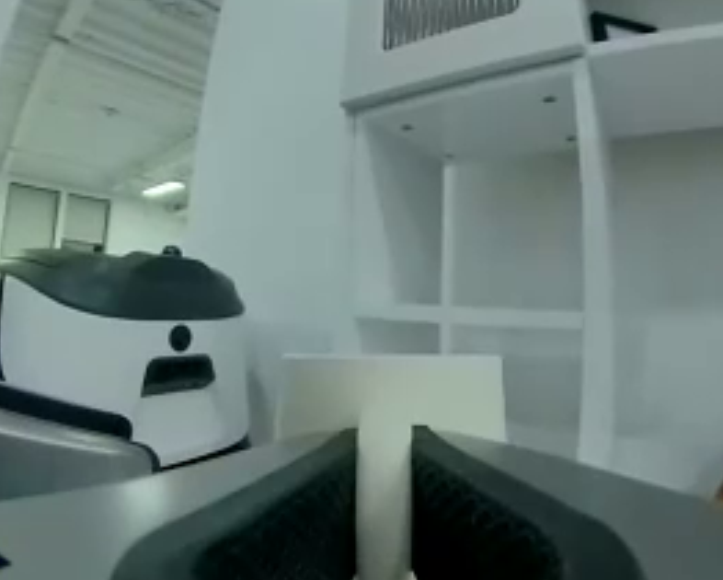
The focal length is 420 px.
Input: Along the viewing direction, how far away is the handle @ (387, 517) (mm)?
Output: Depth: 114 mm.
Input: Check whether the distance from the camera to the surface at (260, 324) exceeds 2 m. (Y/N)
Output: N
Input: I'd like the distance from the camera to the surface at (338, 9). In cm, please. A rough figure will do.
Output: About 101 cm from the camera.
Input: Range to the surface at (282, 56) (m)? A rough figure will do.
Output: Looks like 1.17 m.
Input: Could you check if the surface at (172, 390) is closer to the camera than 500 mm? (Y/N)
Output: N
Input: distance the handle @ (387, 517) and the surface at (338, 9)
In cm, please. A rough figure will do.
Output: Somewhere around 123 cm.
